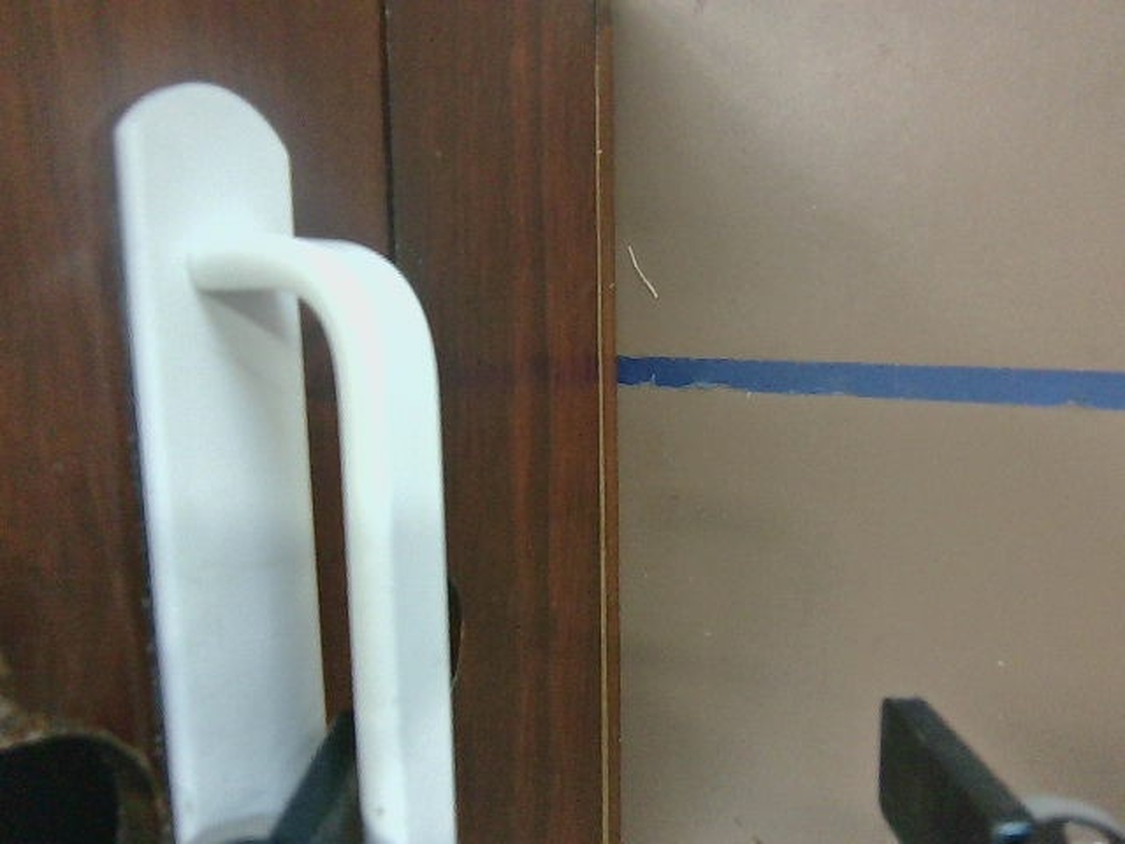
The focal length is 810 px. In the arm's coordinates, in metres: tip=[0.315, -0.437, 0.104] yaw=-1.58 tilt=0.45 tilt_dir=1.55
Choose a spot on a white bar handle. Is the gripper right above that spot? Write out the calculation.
White bar handle: pixel (364, 303)
Spot straight below the gripper: (752, 582)
Gap right in the image ≈ -0.004 m
Gap up in the image ≈ 0.079 m
Image right, in the arm's axes = (cos(yaw), sin(yaw)) = (cos(-1.58), sin(-1.58)) = (-0.009, -1.000)
Image up, in the arm's axes = (-sin(yaw), cos(yaw)) = (1.000, -0.009)
Move = gap right × image right + gap up × image up = -0.004 × (-0.009, -1.000) + 0.079 × (1.000, -0.009) = (0.079, 0.003) m
New position = tip + move = (0.315, -0.437) + (0.079, 0.003) = (0.394, -0.434) m
Distance to move = √(0.079² + 0.003²) = 0.079 m
Lined up (within 0.02 m)? 0.079 ≥ 0.02, so no
